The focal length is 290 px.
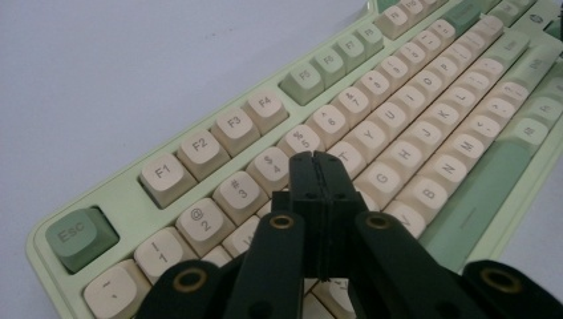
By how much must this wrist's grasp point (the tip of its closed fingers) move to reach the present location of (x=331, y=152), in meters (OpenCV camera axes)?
(0.014, -0.011, 0.023)

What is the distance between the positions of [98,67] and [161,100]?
59 millimetres

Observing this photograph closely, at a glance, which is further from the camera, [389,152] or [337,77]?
[337,77]

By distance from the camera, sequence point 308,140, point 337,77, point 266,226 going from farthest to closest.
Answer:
point 337,77
point 308,140
point 266,226

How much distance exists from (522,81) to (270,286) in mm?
200

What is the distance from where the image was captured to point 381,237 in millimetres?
65

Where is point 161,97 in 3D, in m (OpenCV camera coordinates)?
(-0.080, -0.041, 0.192)

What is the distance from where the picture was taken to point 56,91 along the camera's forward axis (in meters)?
0.19

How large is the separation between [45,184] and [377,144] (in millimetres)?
178

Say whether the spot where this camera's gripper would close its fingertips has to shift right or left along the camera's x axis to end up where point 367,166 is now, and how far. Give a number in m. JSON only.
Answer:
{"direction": "right", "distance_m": 0.032}

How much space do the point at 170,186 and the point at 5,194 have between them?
0.351 ft

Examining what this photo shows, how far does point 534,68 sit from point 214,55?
0.695 ft

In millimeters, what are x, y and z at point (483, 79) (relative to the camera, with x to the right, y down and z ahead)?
(120, -48, 169)

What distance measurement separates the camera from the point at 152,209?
121 millimetres

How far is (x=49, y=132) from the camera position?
0.17 meters

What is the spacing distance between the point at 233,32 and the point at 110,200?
6.50 inches

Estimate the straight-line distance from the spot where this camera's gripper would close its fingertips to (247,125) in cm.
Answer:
4.1

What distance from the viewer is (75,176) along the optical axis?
15.9cm

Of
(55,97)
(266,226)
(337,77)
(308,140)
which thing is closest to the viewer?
(266,226)

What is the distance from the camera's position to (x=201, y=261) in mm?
63

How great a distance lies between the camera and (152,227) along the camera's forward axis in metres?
0.12

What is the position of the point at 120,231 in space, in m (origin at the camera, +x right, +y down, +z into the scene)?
(-0.065, 0.029, 0.116)

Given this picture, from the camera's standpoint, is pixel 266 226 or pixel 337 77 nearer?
pixel 266 226

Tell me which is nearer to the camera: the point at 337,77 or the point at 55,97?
the point at 337,77

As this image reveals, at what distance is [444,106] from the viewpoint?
15.7cm

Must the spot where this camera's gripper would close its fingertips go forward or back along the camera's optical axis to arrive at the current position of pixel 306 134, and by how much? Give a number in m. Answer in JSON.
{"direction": "forward", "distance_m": 0.023}

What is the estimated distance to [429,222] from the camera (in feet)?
0.41
